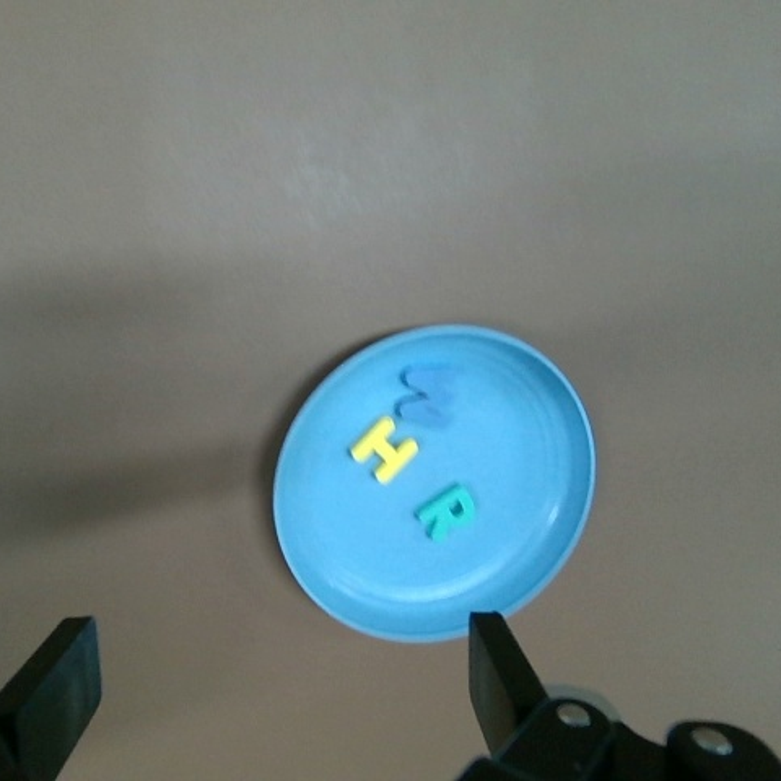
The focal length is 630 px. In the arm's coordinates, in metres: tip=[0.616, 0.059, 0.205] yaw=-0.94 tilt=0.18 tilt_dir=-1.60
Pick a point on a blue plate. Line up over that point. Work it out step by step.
Blue plate: pixel (433, 488)
Spot straight below the gripper: (251, 416)
Gap right in the picture ≈ 0.110 m
Gap up in the picture ≈ -0.053 m
Picture right, in the arm's axes = (cos(yaw), sin(yaw)) = (cos(-0.94), sin(-0.94)) = (0.590, -0.808)
Picture up, in the arm's axes = (-sin(yaw), cos(yaw)) = (0.808, 0.590)
Move = gap right × picture right + gap up × picture up = 0.110 × (0.590, -0.808) + (-0.053) × (0.808, 0.590) = (0.022, -0.120) m
Goal = tip + move = (0.616, 0.059) + (0.022, -0.120) = (0.638, -0.061) m
Distance to move = √(0.022² + (-0.120)²) = 0.122 m
Lined up already (within 0.02 m)? 0.122 ≥ 0.02, so no
